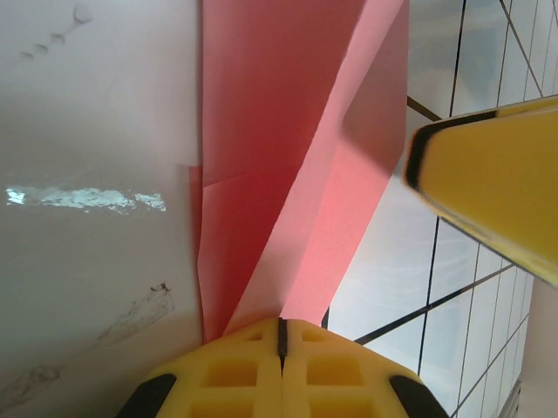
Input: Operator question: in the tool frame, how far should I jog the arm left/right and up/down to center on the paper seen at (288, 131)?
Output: right: 0.1 cm / up: 5.3 cm
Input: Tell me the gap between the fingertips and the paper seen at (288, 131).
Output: 5.5 cm
